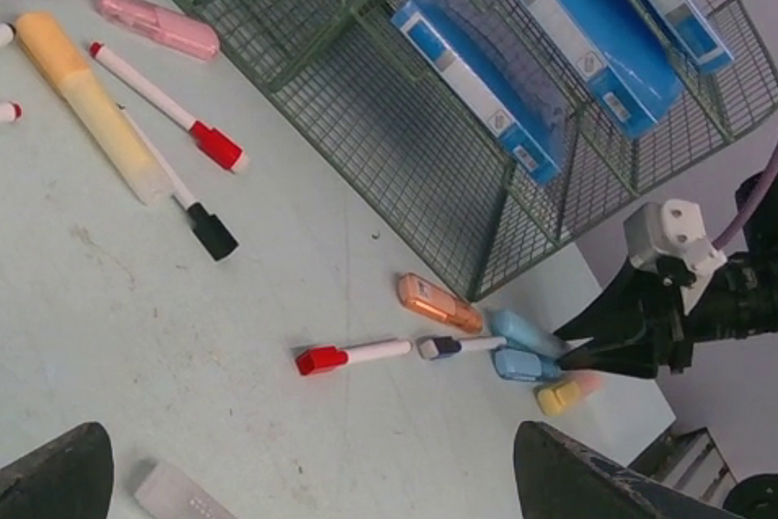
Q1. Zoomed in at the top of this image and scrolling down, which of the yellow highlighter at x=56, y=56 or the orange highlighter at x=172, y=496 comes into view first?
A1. the yellow highlighter

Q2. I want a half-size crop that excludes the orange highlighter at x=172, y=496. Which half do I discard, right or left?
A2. left

